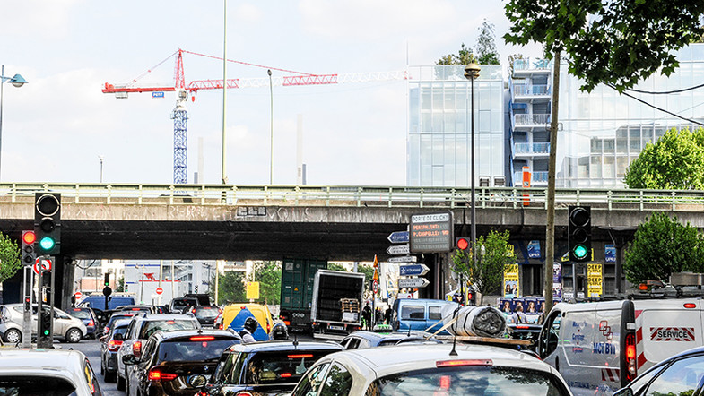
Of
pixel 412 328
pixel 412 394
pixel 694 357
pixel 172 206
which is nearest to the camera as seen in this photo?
pixel 412 394

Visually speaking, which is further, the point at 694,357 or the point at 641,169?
the point at 641,169

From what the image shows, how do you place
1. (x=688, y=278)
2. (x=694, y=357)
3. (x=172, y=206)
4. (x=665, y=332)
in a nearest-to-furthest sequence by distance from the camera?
(x=694, y=357) < (x=665, y=332) < (x=688, y=278) < (x=172, y=206)

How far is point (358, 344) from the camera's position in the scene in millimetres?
14531

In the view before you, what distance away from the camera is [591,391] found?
12609 millimetres

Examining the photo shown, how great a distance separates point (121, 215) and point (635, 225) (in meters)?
22.9

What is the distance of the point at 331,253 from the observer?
60219 millimetres

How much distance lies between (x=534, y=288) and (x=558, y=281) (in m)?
1.29

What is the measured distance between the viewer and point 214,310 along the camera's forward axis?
4400 cm

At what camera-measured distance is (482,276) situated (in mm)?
38750

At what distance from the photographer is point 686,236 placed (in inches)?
1454

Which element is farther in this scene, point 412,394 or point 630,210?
point 630,210

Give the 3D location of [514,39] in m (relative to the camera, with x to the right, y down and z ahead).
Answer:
(2.33, -2.27, 13.66)

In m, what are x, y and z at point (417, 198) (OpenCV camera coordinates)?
(2.92, 0.02, 42.47)

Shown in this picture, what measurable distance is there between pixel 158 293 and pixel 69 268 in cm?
681

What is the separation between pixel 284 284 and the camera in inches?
1913

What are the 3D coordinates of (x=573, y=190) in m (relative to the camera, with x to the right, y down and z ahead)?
(10.42, -0.36, 44.72)

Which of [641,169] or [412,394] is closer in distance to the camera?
[412,394]

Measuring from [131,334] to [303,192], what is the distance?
22434 millimetres

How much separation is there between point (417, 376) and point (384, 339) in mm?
8321

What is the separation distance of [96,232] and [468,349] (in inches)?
1643

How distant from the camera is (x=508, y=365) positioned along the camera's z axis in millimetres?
5367

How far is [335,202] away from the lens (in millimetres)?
42781
